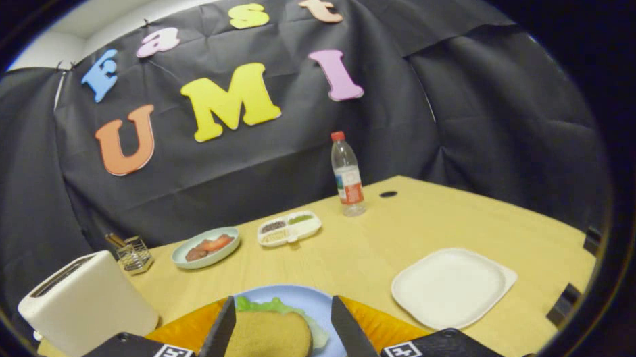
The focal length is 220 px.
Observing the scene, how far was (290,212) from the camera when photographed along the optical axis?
27.38 inches

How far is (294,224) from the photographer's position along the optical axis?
56.1cm

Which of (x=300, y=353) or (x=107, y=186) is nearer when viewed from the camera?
(x=300, y=353)

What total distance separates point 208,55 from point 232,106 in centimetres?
34.8

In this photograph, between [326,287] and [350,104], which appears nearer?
[326,287]

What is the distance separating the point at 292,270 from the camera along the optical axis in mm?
362

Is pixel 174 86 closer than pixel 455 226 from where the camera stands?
No

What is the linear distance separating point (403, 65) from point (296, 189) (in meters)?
0.885

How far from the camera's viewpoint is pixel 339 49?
84.4 centimetres

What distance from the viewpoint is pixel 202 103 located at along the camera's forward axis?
0.746 meters

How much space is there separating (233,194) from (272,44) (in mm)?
794

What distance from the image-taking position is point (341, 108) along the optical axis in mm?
884

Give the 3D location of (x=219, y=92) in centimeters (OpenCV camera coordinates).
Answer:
(-38.0, -41.8, 76.1)

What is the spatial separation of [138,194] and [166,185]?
15.2 cm

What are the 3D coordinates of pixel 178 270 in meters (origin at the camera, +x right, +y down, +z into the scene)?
(-0.350, 0.260, 0.418)

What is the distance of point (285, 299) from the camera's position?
0.246 m

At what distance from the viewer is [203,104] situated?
2.450ft
